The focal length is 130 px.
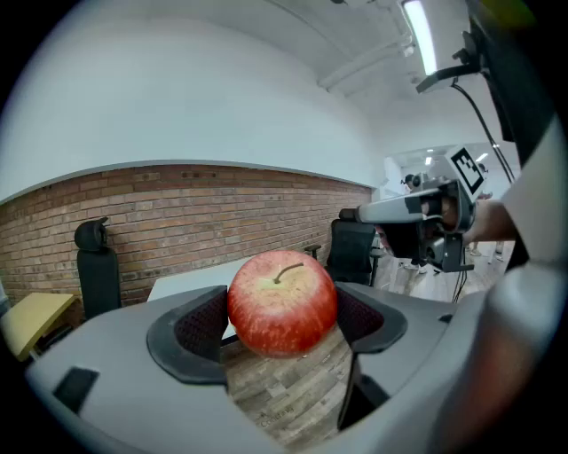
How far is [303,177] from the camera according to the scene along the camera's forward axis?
4.245ft

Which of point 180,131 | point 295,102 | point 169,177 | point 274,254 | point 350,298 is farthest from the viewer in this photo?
point 295,102

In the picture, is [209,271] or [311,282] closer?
[311,282]

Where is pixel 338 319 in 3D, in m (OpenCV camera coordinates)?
(0.043, 0.075, 0.089)

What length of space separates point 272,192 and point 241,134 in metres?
0.500

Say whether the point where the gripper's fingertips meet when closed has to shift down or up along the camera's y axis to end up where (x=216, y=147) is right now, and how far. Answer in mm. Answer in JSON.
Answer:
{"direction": "up", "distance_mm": 511}

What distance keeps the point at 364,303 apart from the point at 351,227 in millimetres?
1534

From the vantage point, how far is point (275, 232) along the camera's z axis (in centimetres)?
112.0

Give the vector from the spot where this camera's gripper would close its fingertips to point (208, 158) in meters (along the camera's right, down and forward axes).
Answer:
(-0.437, -0.434, 0.543)

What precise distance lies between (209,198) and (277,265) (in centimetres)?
87.2

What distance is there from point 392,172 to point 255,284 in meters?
4.057

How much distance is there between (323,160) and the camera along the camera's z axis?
50.14 inches

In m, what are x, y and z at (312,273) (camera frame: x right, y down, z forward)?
(0.020, 0.034, 0.091)

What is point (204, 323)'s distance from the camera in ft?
0.205

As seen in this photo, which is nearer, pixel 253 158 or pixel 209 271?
pixel 209 271

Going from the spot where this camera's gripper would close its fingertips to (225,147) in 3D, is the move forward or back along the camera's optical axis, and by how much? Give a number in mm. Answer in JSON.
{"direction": "forward", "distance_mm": 596}

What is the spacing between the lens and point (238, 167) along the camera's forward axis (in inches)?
35.29

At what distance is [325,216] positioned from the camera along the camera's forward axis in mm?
1550

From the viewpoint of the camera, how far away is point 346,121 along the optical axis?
160.9cm

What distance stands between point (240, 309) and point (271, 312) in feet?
0.071

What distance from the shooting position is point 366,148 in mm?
2110

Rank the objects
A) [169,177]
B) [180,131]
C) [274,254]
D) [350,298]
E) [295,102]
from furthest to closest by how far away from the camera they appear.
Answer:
1. [295,102]
2. [169,177]
3. [180,131]
4. [274,254]
5. [350,298]

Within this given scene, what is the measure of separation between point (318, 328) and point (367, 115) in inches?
157.51

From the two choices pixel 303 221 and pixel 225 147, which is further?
pixel 303 221

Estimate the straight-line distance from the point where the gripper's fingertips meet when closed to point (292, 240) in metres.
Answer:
1.135

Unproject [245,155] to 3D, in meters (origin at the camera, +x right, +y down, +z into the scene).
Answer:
(-0.248, -0.449, 0.786)

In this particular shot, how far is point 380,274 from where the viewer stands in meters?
1.766
